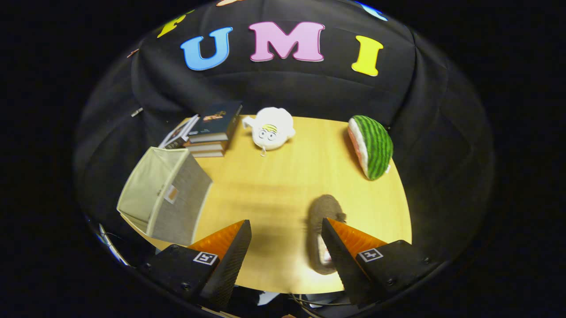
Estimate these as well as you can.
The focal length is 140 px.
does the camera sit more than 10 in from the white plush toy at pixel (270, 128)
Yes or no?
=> yes
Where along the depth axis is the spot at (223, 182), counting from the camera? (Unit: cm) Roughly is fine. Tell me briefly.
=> The distance from the camera to the spot at (223, 182) is 44 cm.
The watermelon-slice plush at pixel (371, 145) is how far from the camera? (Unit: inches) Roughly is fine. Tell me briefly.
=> The z-distance from the camera to the watermelon-slice plush at pixel (371, 145) is 15 in.
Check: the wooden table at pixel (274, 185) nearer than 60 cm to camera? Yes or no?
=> yes
